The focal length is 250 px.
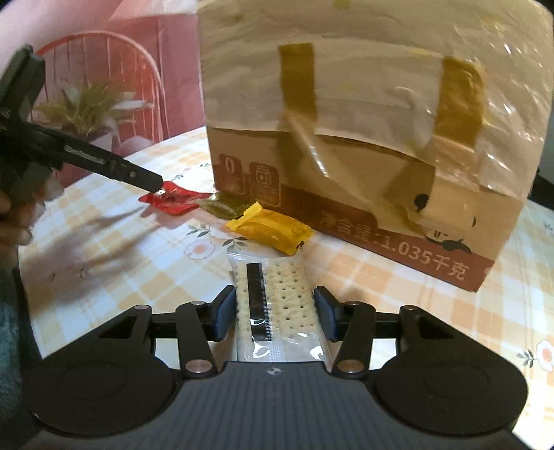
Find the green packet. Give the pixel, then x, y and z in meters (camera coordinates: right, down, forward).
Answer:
(221, 205), at (-0.053, -0.025, 0.260)

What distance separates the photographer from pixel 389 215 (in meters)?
0.173

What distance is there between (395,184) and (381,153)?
0.91 inches

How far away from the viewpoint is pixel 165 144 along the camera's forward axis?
495mm

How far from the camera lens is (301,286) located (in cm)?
13.7

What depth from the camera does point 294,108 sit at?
17.4 cm

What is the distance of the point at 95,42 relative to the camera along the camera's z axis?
323 mm

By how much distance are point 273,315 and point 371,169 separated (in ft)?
0.373

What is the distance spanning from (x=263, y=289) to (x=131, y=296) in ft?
0.377

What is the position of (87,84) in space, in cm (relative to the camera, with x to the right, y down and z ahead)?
(-37.6, -29.5, 36.0)

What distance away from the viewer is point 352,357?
61 millimetres

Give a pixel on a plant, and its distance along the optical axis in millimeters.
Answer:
[93, 107], 395 millimeters

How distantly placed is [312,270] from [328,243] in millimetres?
34

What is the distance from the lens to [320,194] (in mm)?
204

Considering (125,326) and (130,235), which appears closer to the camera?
(125,326)

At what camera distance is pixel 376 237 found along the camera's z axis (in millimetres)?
190

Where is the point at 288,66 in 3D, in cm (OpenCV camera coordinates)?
(1.1, -11.5, 15.7)

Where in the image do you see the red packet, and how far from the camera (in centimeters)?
(171, 200), 27.4 centimeters

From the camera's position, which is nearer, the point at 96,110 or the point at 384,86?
the point at 384,86

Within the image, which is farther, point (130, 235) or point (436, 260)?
point (130, 235)

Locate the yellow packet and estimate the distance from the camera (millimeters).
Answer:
(269, 228), 218 millimeters

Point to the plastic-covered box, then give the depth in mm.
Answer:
(363, 121), 148 mm
